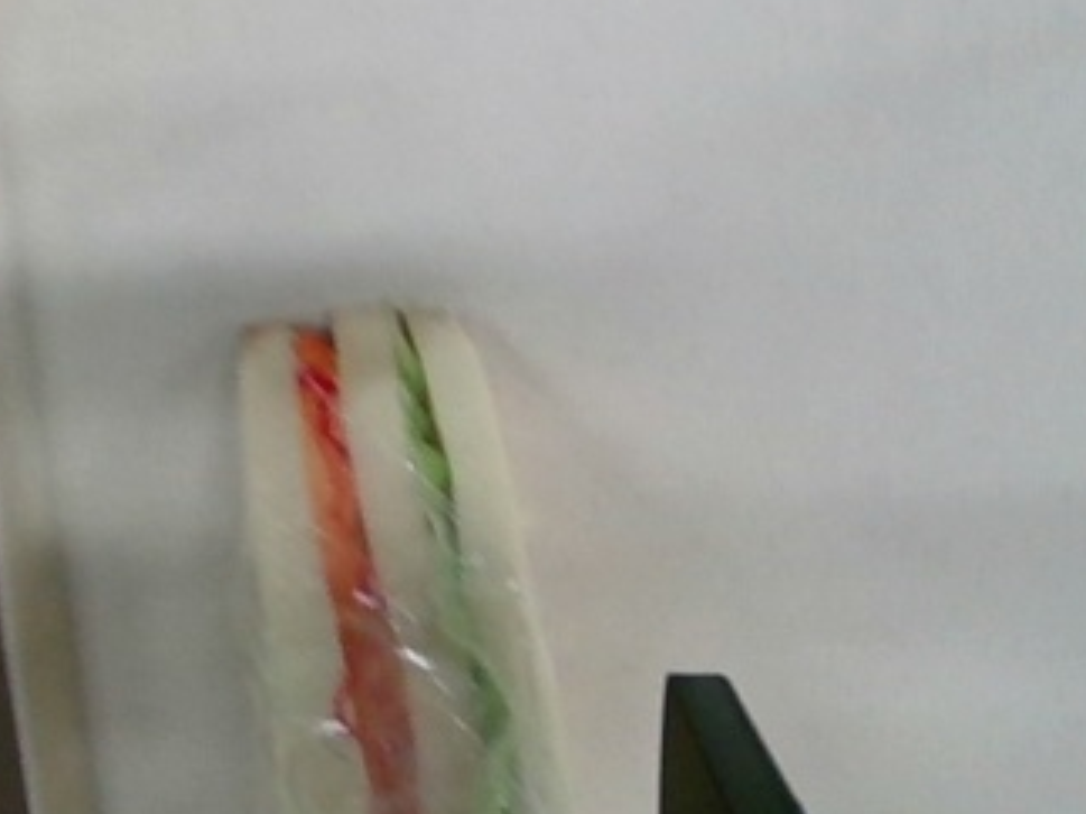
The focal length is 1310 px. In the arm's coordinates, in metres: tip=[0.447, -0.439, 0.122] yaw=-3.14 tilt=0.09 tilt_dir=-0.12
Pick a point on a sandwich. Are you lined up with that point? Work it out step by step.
Sandwich: pixel (405, 674)
Spot straight below the gripper: (354, 498)
Offset right in the picture ≈ 0.010 m
Offset up in the picture ≈ -0.024 m
Picture right, in the arm's axes = (cos(yaw), sin(yaw)) = (cos(-3.14), sin(-3.14)) = (-1.000, -0.002)
Picture up, in the arm's axes = (-sin(yaw), cos(yaw)) = (0.002, -1.000)
Move = offset right × picture right + offset up × picture up = 0.010 × (-1.000, -0.002) + (-0.024) × (0.002, -1.000) = (-0.010, 0.024) m
Goal = tip + move = (0.447, -0.439) + (-0.010, 0.024) = (0.437, -0.415) m
Distance to move = √((-0.010)² + 0.024²) = 0.026 m
Lined up (within 0.02 m)? 0.026 ≥ 0.02, so no
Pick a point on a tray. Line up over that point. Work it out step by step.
Tray: pixel (929, 206)
Spot straight below the gripper: (354, 498)
Offset right in the picture ≈ 0.113 m
Offset up in the picture ≈ 0.048 m
Picture right, in the arm's axes = (cos(yaw), sin(yaw)) = (cos(-3.14), sin(-3.14)) = (-1.000, -0.002)
Picture up, in the arm's axes = (-sin(yaw), cos(yaw)) = (0.002, -1.000)
Move = offset right × picture right + offset up × picture up = 0.113 × (-1.000, -0.002) + 0.048 × (0.002, -1.000) = (-0.113, -0.048) m
Goal = tip + move = (0.447, -0.439) + (-0.113, -0.048) = (0.334, -0.487) m
Distance to move = √((-0.113)² + (-0.048)²) = 0.123 m
Lined up already (within 0.02 m)? 0.123 ≥ 0.02, so no
